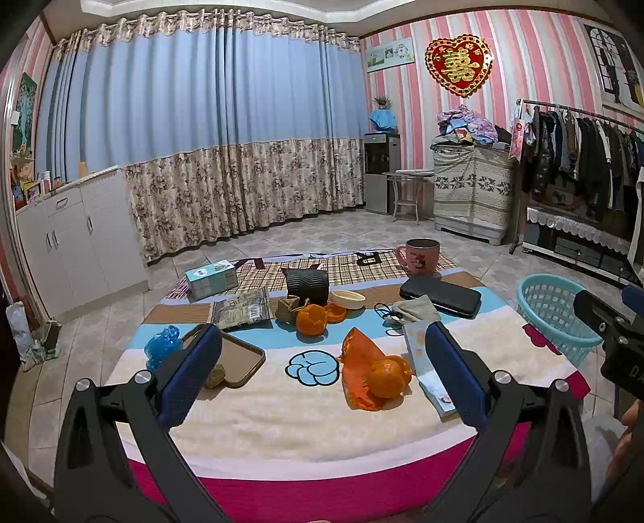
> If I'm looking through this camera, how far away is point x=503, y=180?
64.3 in
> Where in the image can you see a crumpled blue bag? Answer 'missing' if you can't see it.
x=161, y=348
